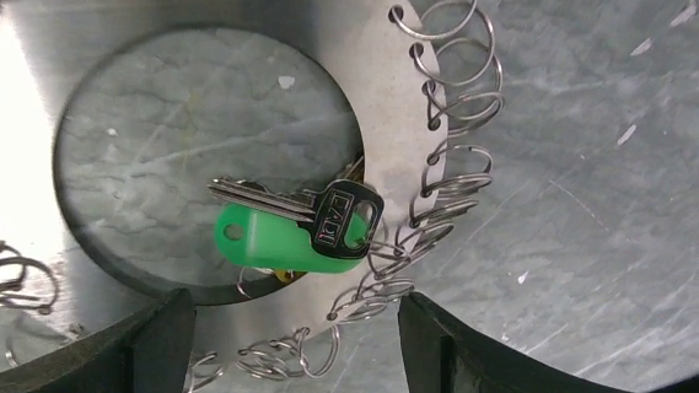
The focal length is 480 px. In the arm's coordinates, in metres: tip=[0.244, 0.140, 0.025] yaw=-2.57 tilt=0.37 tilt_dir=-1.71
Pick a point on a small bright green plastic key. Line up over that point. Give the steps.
Small bright green plastic key: pixel (252, 237)
Where the gripper would land: (297, 274)
Gap right in the picture ≈ -0.014 m
Gap up in the picture ≈ 0.014 m
Picture right, in the arm's axes = (cos(yaw), sin(yaw)) = (cos(-2.57), sin(-2.57)) = (-0.841, -0.541)
Picture up, in the arm's axes = (-sin(yaw), cos(yaw)) = (0.541, -0.841)
Move = gap right × picture right + gap up × picture up = -0.014 × (-0.841, -0.541) + 0.014 × (0.541, -0.841) = (0.019, -0.004) m
New position = tip + move = (0.244, 0.140) + (0.019, -0.004) = (0.263, 0.136) m
Distance to move = √(0.019² + (-0.004)²) = 0.019 m
Lined up already (within 0.02 m)? 0.019 < 0.02, so yes
